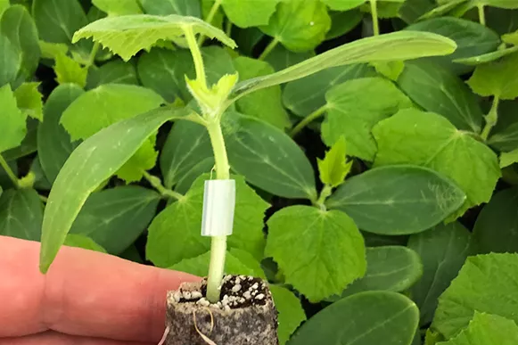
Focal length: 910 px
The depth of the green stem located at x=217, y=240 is 22.8cm.
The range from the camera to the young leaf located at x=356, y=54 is 20.1cm.
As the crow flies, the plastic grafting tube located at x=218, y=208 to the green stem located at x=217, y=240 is 0.8cm.
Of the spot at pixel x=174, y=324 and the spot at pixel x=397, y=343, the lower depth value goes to the spot at pixel x=174, y=324.
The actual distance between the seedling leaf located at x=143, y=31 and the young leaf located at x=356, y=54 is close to 5.0cm.
